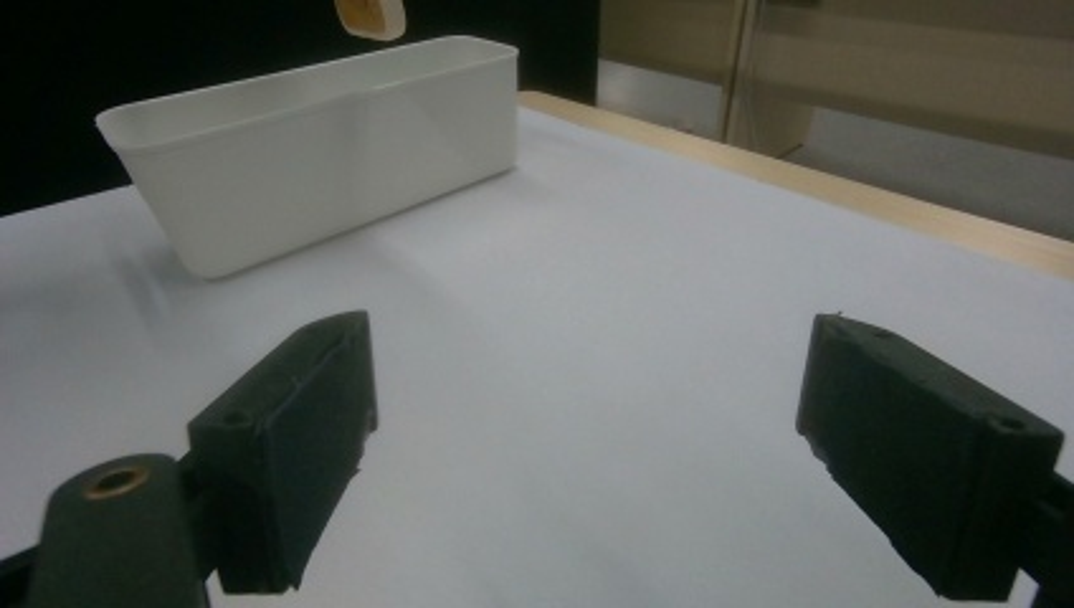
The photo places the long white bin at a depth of 0.34m.
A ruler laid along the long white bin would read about 0.26m.
